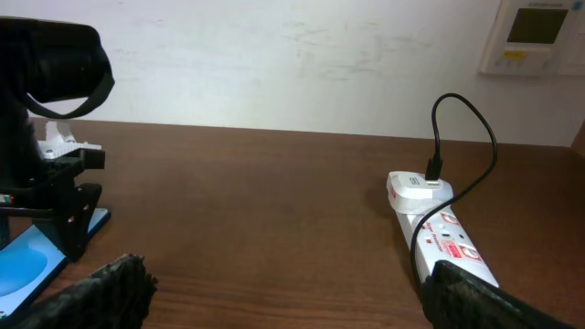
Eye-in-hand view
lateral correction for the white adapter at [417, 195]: right
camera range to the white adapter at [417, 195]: 34.4 cm
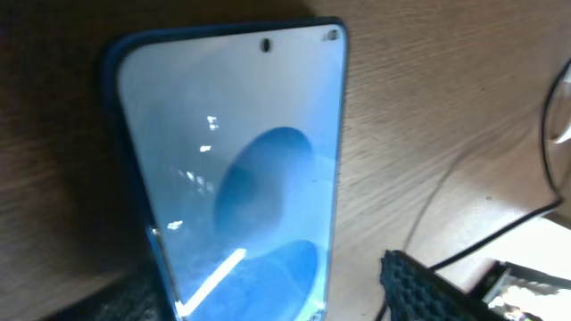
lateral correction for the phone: left
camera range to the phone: 7.2 cm
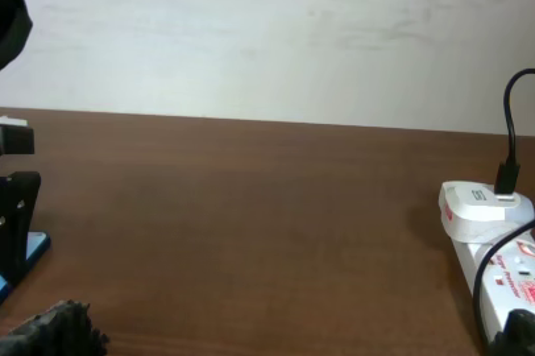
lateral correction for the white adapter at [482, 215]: right
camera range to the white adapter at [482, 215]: 34.4 cm
